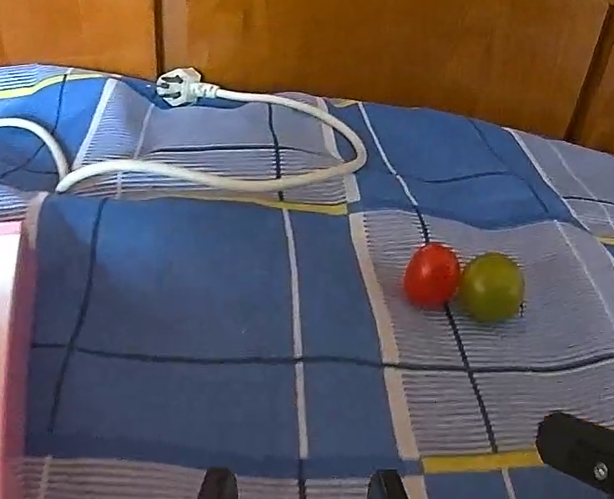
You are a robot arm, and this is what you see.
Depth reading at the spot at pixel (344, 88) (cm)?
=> 42.7cm
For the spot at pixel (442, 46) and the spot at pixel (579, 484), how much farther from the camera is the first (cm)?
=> 23.9cm
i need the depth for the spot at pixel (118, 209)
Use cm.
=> 24.8cm
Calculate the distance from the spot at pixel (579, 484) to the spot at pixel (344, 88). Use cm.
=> 35.4cm
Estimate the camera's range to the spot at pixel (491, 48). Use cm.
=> 41.2cm
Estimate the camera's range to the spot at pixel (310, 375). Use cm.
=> 20.2cm
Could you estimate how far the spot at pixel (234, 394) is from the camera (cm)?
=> 19.0cm
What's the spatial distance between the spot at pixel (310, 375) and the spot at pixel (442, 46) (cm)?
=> 33.0cm
